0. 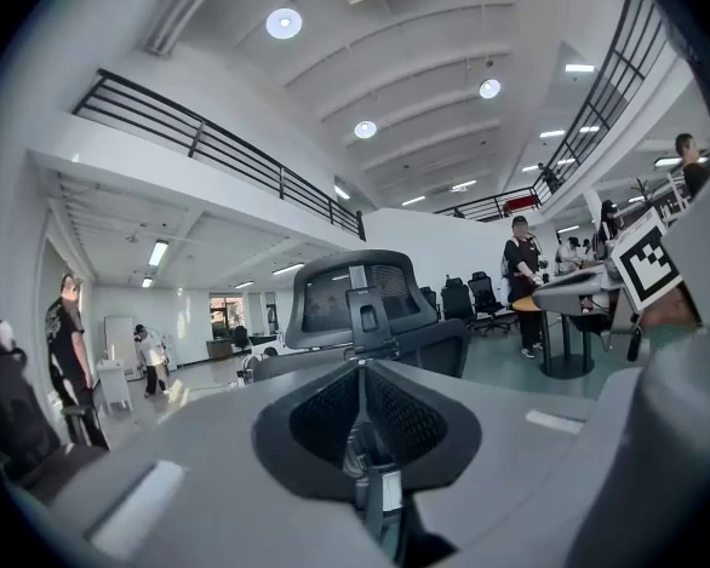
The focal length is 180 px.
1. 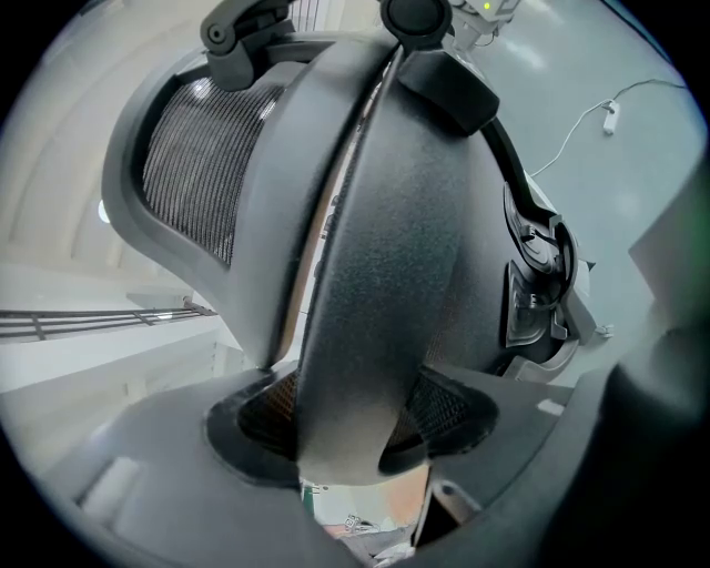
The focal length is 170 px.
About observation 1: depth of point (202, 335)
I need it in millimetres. It's about 1545 millimetres away.
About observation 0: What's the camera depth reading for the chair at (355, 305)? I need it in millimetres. Around 323 millimetres.
